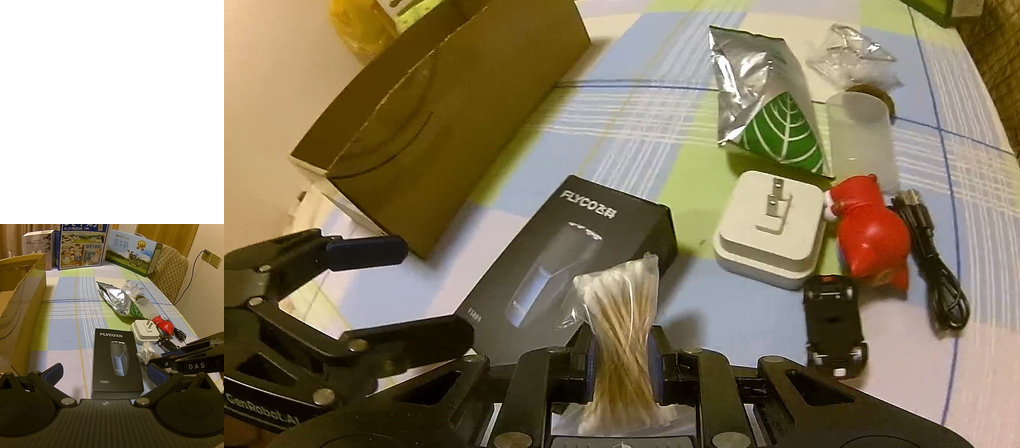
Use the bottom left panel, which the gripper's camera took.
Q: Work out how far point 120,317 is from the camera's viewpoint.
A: 0.36 metres
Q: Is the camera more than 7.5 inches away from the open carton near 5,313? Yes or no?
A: No
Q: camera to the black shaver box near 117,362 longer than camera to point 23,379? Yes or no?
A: Yes
